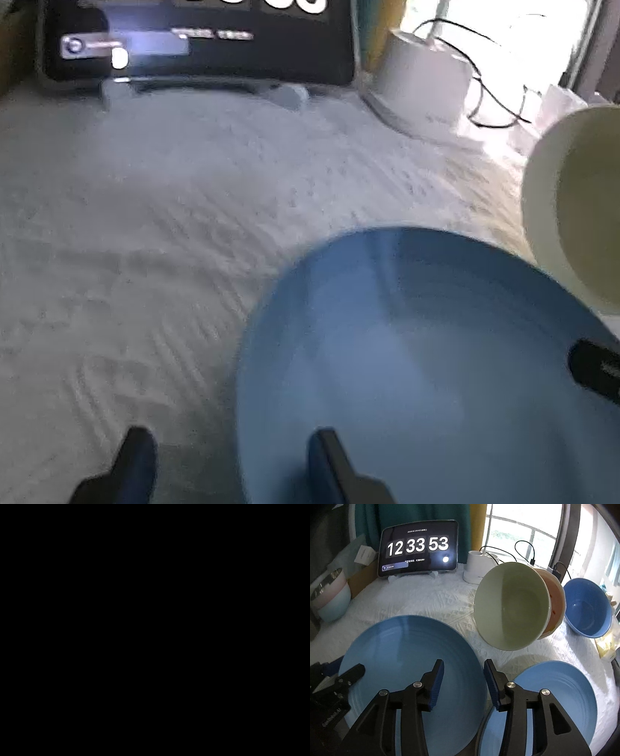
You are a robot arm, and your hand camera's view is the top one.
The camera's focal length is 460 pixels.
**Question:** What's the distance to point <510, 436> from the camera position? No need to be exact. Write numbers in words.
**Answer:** Sixteen centimetres.

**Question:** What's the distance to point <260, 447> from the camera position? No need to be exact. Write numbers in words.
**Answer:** Eleven centimetres.

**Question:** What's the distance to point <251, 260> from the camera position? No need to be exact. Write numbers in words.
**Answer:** Nineteen centimetres.

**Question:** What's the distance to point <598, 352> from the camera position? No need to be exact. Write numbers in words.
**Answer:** Fifteen centimetres.

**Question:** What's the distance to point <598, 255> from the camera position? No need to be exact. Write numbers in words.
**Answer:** Twenty-six centimetres.

